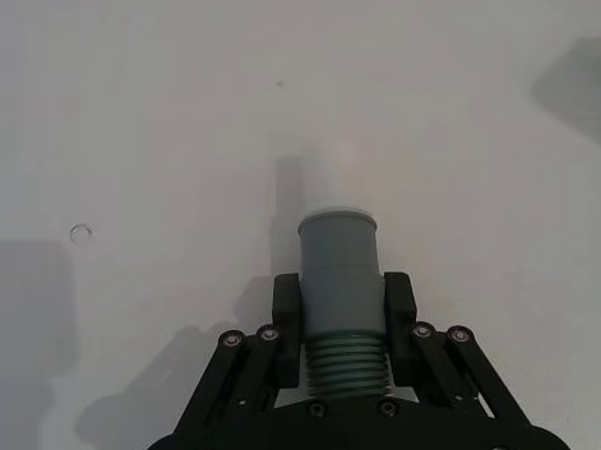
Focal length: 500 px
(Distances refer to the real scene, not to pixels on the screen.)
Any idea how far the spot at pixel (600, 268) is from the spot at pixel (405, 168)?
Answer: distance from the spot at pixel (600, 268) to the spot at pixel (405, 168) is roughly 77 millimeters
Of the spot at pixel (341, 72) and the spot at pixel (213, 386), which sits deeper in the scene?
Answer: Out of the spot at pixel (341, 72) and the spot at pixel (213, 386), the one further from the camera is the spot at pixel (341, 72).
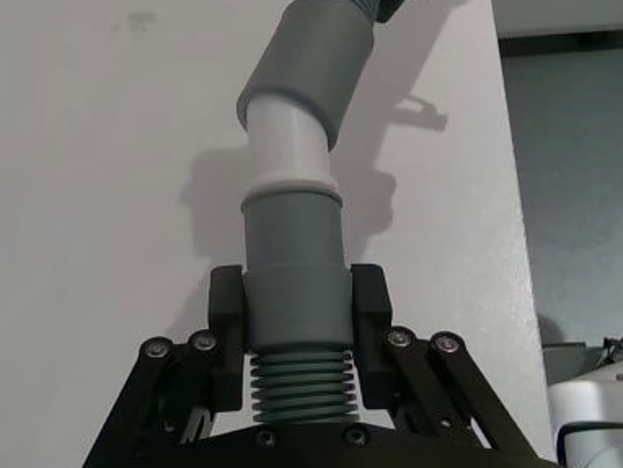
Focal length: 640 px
Any idea how far the spot at pixel (338, 370) is from the spot at pixel (537, 390)?
Answer: distance from the spot at pixel (338, 370) to the spot at pixel (537, 390) is roughly 154 millimeters
Of the spot at pixel (31, 302) and the spot at pixel (38, 54), which sits deeper in the scene?
Answer: Out of the spot at pixel (31, 302) and the spot at pixel (38, 54), the one further from the camera is the spot at pixel (38, 54).
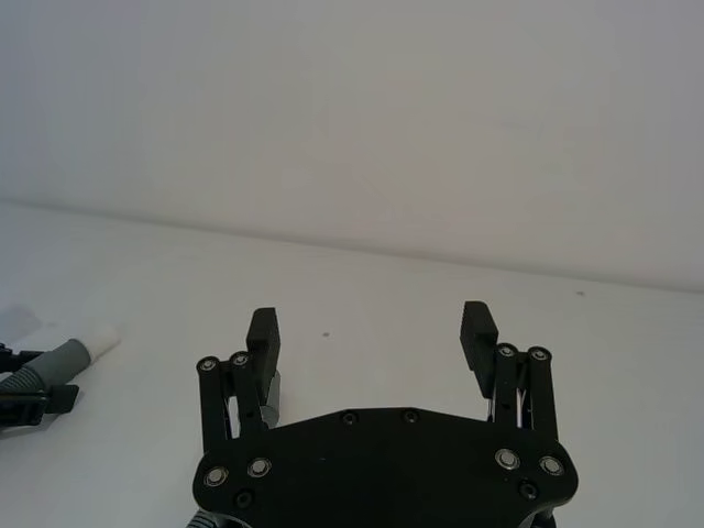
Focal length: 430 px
Any idea how far the spot at pixel (605, 509) is from the spot at pixel (382, 333)?
Answer: distance from the spot at pixel (605, 509) to the spot at pixel (382, 333) is roughly 203 millimeters
Of the spot at pixel (382, 333) and the spot at pixel (187, 188), which sits deeper in the scene?
Answer: Out of the spot at pixel (382, 333) and the spot at pixel (187, 188), the one further from the camera is the spot at pixel (187, 188).
